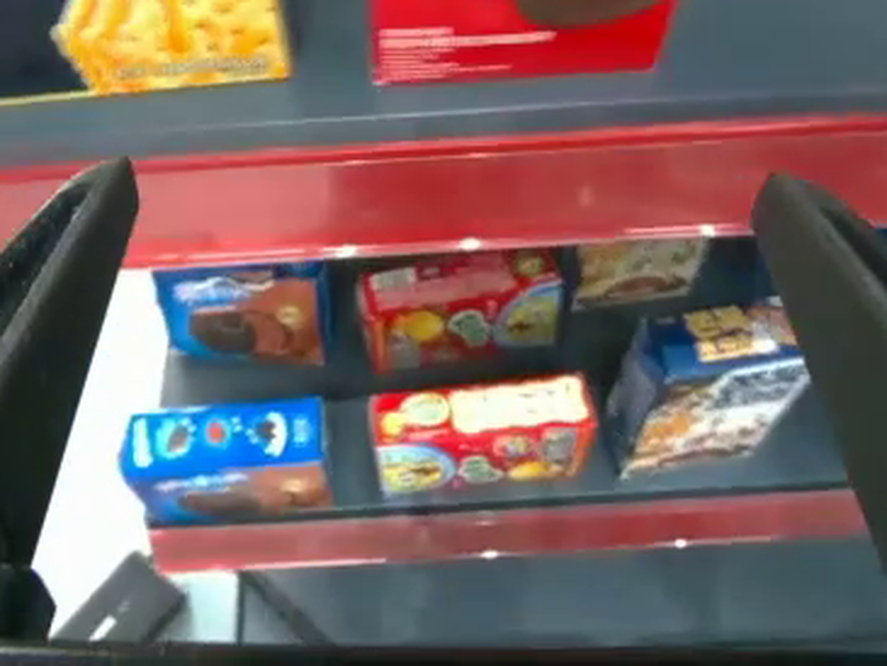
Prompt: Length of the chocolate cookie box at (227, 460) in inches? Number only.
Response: 5.2

